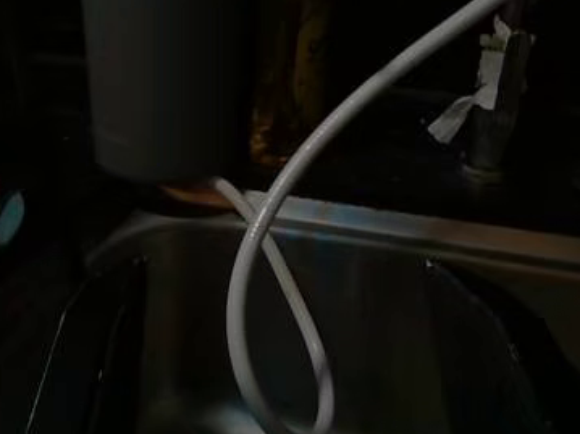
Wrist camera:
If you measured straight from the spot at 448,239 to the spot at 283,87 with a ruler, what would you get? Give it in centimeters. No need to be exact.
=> About 16 centimeters.
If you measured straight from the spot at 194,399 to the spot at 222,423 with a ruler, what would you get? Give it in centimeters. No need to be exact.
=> About 3 centimeters.
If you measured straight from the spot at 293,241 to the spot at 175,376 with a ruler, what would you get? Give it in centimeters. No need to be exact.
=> About 14 centimeters.
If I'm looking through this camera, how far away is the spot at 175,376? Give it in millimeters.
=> About 506 millimeters.
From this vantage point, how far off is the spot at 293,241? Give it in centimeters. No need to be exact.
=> About 49 centimeters.
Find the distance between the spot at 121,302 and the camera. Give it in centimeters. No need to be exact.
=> About 9 centimeters.
